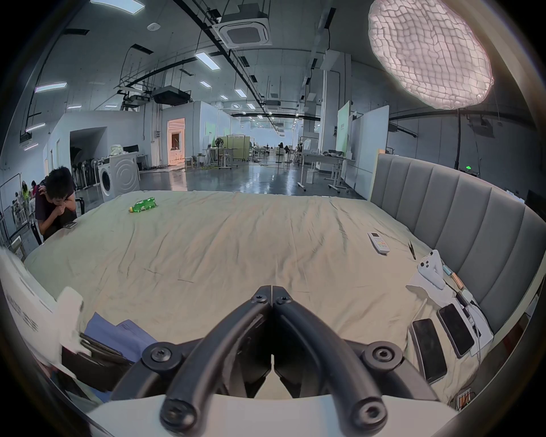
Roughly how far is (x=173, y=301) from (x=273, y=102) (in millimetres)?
8232

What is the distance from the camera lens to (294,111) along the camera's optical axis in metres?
6.435

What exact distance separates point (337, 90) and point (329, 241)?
642.1cm

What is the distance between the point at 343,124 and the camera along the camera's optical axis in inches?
131.40

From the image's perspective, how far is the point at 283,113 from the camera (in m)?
6.538

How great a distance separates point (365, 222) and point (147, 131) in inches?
328.03

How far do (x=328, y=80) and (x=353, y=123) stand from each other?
2.799 m

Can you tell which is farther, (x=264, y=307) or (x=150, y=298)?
(x=150, y=298)

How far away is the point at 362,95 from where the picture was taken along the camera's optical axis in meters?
4.932

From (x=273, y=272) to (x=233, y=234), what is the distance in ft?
0.731

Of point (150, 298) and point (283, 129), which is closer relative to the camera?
point (150, 298)

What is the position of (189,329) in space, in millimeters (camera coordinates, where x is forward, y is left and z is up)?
(225, 154, -204)

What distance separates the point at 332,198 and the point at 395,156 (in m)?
0.500

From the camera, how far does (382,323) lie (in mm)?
242

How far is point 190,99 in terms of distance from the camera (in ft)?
17.523

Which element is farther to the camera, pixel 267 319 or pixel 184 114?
pixel 184 114

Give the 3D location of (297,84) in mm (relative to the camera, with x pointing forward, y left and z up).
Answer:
(5793, -1121, 6273)

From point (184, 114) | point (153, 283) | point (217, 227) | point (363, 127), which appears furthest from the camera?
point (184, 114)

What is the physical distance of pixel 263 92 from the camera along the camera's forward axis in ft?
20.222

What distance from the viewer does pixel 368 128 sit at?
2.500 meters

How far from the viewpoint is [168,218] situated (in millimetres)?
619

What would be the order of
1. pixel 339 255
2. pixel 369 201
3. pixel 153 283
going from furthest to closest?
pixel 369 201 → pixel 339 255 → pixel 153 283

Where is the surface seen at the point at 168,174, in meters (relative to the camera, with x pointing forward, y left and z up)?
(4.634, 3.588, 1.514)
